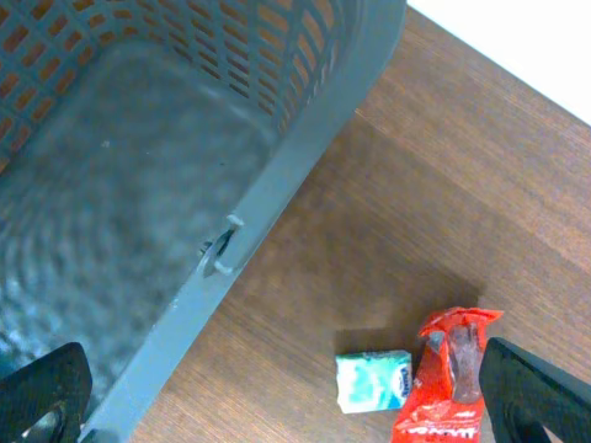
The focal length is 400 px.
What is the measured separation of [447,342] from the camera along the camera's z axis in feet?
1.225

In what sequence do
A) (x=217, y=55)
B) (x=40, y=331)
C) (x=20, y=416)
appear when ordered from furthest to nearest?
(x=40, y=331), (x=217, y=55), (x=20, y=416)

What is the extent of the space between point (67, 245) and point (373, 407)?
350 mm

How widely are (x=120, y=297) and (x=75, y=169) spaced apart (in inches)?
5.50

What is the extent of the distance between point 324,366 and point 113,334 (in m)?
0.219

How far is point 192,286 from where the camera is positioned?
16.2 centimetres

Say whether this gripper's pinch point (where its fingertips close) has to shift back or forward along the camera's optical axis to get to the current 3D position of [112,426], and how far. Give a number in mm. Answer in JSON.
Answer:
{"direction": "forward", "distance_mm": 61}

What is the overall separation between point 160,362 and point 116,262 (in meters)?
0.274

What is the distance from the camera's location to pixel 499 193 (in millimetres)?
456

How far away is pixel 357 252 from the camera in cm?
44.2

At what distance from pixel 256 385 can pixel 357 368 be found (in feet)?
0.357

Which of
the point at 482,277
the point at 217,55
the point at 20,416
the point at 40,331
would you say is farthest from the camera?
the point at 482,277

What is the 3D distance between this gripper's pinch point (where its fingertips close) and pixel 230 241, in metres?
0.070

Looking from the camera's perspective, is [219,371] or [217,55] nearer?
[217,55]

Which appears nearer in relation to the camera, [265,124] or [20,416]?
[20,416]

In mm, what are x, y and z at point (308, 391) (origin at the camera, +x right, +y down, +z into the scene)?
(13, 181, 424)

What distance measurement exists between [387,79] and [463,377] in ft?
1.076

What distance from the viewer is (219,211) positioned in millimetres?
409

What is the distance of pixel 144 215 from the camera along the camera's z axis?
1.332 feet

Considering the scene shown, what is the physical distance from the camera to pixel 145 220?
1.331ft

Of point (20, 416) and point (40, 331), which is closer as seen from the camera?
point (20, 416)

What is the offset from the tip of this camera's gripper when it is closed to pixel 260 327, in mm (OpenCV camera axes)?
(-35, 81, 334)

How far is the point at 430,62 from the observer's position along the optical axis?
18.54 inches

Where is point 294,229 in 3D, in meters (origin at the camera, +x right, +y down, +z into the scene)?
(-0.001, 0.009, 0.442)

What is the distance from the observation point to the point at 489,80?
1.546 feet

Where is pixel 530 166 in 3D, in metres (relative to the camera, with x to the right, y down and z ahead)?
(0.269, -0.063, 0.461)

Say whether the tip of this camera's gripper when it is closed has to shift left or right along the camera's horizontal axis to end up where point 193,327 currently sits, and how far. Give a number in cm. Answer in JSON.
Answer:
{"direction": "left", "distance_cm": 3.8}
